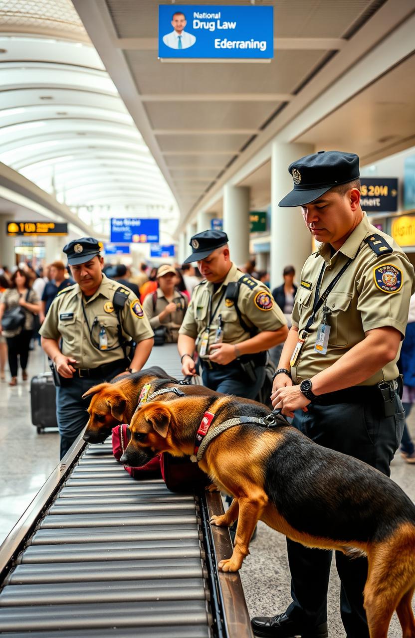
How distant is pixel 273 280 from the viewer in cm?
1208

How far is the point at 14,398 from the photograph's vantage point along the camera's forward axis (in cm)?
917

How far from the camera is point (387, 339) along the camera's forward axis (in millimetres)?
2102

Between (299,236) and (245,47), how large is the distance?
617 cm

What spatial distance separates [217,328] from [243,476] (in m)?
2.01

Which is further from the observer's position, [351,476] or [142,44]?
[142,44]

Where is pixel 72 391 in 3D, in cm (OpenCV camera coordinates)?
(-100, 54, 412)

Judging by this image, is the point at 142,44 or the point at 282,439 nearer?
the point at 282,439

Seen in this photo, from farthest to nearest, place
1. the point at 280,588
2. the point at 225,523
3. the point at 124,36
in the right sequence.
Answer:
the point at 124,36
the point at 280,588
the point at 225,523

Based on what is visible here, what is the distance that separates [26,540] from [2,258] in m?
27.3

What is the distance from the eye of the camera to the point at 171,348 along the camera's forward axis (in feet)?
23.3

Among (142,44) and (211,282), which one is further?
(142,44)

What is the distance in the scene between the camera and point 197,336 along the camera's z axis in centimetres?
448

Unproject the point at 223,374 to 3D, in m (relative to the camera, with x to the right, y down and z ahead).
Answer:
(0.12, 0.40, 4.02)

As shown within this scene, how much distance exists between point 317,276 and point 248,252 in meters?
16.1

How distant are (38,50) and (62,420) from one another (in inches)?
429

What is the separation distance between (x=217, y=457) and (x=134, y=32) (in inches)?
245

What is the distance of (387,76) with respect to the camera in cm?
700

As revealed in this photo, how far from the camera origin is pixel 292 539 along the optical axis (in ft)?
6.73

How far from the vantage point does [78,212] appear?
43.2 m

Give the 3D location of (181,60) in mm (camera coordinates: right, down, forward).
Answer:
(-334, -3368, 7199)

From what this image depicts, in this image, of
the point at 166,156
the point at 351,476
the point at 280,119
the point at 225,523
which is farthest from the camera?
the point at 166,156

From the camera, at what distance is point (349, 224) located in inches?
89.8
